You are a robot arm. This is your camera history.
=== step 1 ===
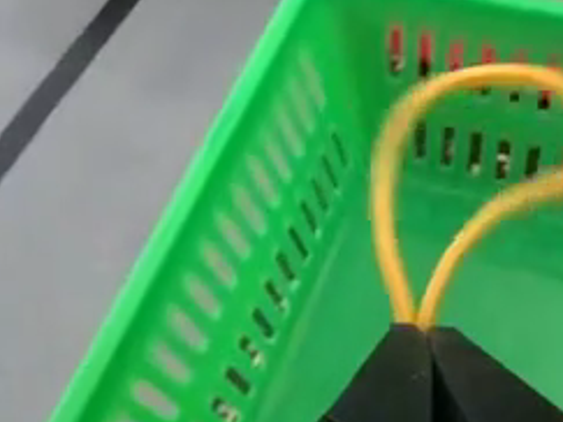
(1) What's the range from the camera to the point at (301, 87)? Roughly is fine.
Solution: 163mm.
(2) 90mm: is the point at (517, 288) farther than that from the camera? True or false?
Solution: True
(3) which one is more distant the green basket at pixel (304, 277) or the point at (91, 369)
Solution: My answer is the green basket at pixel (304, 277).
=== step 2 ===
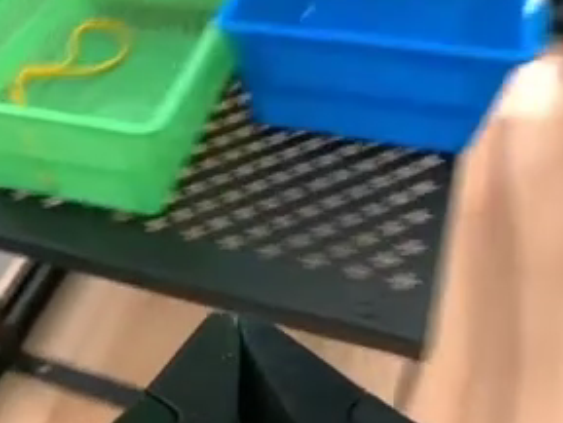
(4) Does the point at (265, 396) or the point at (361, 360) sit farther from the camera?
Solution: The point at (361, 360) sits farther back.
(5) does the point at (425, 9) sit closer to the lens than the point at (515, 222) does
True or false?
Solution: True
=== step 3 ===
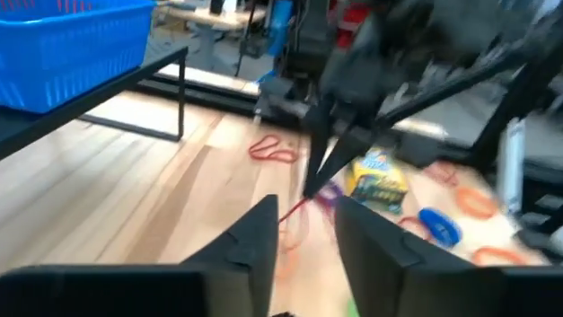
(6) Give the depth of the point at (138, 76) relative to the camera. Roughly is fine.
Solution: Looks like 270mm.
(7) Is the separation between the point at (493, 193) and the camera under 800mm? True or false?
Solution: True
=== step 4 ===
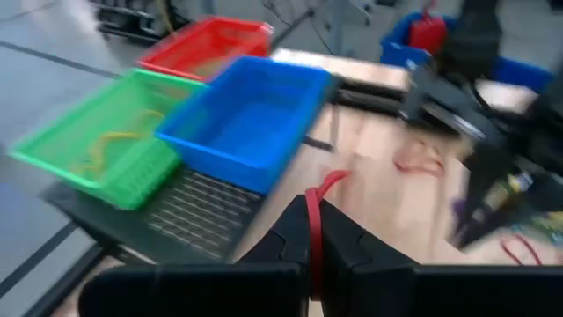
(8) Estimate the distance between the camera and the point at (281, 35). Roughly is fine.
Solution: The point at (281, 35) sits about 2622mm away.
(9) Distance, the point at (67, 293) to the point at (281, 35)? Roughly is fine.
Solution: Around 2641mm.
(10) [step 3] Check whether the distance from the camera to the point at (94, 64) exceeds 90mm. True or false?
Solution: True
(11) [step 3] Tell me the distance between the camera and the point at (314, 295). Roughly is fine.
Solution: It's roughly 265mm from the lens.
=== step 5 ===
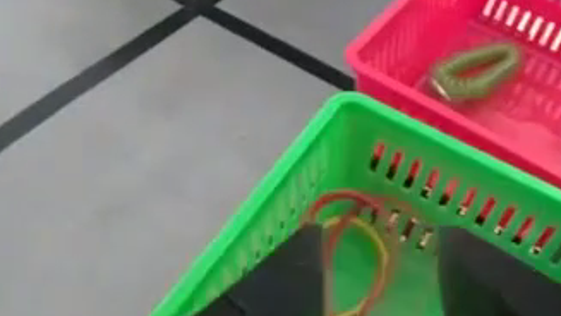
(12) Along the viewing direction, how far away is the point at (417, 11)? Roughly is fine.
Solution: It's about 242mm away.
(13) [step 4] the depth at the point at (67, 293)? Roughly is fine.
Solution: That's 348mm.
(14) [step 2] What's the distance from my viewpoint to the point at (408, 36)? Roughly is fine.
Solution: It's roughly 327mm from the lens.
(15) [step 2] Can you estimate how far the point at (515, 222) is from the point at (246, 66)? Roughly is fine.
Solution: About 254mm apart.
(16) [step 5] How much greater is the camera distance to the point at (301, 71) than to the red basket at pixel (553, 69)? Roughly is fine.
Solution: Looks like 1406mm.
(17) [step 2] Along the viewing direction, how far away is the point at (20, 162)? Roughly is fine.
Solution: Around 231mm.
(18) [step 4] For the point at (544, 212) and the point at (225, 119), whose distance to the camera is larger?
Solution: The point at (225, 119), it's more distant.
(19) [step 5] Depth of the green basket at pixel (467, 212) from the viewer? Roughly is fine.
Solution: Maybe 191mm.
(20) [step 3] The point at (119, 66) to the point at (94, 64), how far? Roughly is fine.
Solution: My estimate is 33mm.
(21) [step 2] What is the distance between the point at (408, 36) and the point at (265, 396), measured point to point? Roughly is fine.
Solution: About 278mm apart.
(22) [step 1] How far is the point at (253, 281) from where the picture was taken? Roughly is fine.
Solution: That's 161mm.
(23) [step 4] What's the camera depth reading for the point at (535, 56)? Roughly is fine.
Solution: That's 2208mm.
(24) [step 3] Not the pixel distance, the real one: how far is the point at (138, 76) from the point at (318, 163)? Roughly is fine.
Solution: The distance is about 190mm.
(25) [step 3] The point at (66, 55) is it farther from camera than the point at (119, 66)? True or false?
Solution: False
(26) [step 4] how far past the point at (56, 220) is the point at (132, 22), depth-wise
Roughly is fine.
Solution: Estimated 1211mm.
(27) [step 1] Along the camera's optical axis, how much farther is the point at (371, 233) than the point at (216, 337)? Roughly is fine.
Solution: Around 33mm deeper.
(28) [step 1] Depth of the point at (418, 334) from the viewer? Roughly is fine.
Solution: Close to 100mm.
